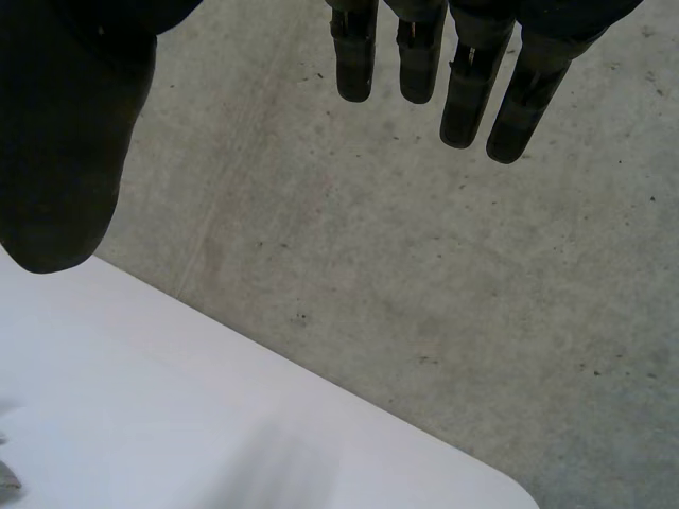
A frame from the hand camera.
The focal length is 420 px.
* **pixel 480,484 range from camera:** 603 millimeters.
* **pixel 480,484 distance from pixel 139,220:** 672 millimeters.
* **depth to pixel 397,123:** 614 millimeters.
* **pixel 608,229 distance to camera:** 581 millimeters.
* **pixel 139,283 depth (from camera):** 693 millimeters.
